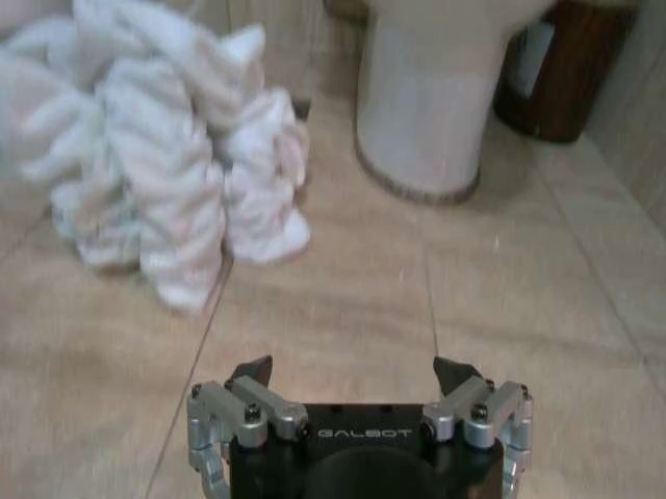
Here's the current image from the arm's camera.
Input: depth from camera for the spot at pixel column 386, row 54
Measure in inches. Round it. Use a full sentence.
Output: Seen from the camera, the spot at pixel column 386, row 54 lies at a depth of 20 inches.
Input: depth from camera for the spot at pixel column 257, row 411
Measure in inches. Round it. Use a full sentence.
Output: Seen from the camera, the spot at pixel column 257, row 411 lies at a depth of 5 inches.
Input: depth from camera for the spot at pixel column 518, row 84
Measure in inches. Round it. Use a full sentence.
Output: Seen from the camera, the spot at pixel column 518, row 84 lies at a depth of 32 inches.
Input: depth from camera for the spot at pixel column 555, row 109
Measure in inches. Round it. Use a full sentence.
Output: Seen from the camera, the spot at pixel column 555, row 109 lies at a depth of 31 inches.
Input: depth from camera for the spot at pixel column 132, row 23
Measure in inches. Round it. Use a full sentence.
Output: Seen from the camera, the spot at pixel column 132, row 23 lies at a depth of 15 inches.
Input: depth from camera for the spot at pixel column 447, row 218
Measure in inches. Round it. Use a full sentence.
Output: Seen from the camera, the spot at pixel column 447, row 218 lies at a depth of 22 inches.
